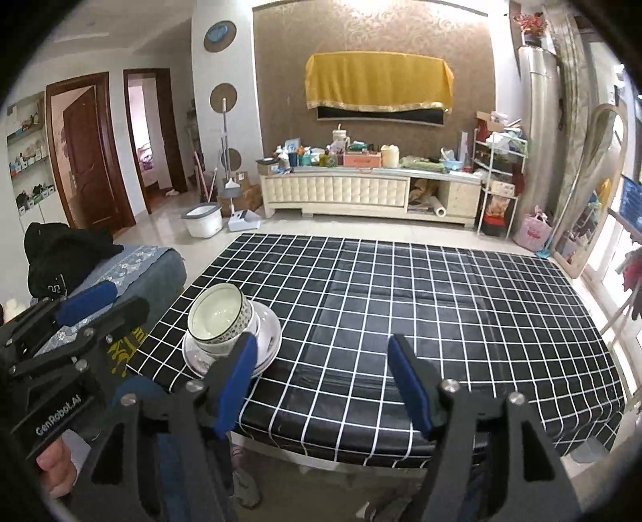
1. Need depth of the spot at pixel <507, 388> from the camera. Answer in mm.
301
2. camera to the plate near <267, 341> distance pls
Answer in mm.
404
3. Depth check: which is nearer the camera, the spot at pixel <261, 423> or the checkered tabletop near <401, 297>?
spot at pixel <261, 423>
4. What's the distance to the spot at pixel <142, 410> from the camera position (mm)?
61
